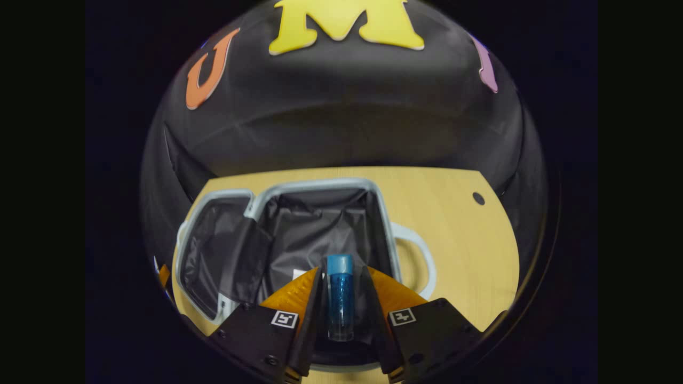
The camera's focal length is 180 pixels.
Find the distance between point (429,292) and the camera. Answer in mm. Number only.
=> 170
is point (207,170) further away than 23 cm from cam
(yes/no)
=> Yes
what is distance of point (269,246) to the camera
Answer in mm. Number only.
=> 269
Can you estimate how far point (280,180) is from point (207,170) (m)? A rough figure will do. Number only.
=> 0.40
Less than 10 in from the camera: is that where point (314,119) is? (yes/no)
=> No
